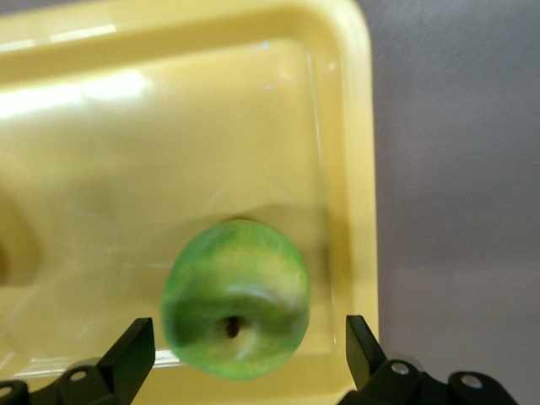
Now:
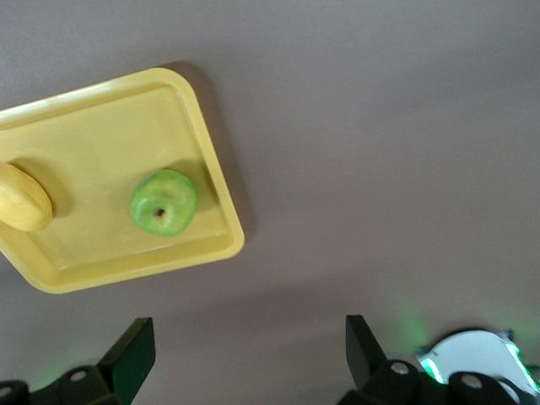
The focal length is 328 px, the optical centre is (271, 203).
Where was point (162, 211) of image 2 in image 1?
[239, 323]
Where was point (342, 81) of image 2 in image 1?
out of view
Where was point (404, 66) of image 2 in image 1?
out of view
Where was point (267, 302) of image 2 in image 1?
out of view
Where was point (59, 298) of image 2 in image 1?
out of view
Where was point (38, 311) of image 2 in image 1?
out of view
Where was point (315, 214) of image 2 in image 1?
[506, 337]
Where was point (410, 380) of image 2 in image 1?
on the gripper
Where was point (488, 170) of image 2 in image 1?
out of view
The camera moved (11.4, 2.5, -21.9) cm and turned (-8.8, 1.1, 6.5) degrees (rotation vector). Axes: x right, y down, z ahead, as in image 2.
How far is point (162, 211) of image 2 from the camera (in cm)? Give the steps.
Match in image 1: (239, 323)
Lens distortion: small
With the camera's turn undone = (239, 323) rotated by (8.8, -1.1, -6.5) degrees = (245, 272)
Disparity in x = 245 − 162 = 83 px
Pixels from centre = 245 − 271 = -26 px
Depth = (focal length × move right − pixels from centre × move ahead) / disparity = (328 × 11.4 − (-26) × (-21.9)) / 83 = (3739.2 − 569.4) / 83 = 3169.8 / 83 = 38.2 cm
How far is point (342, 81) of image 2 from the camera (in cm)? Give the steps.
Match in image 1: out of view, so can't triangulate
Estimated depth ≈ 37.7 cm
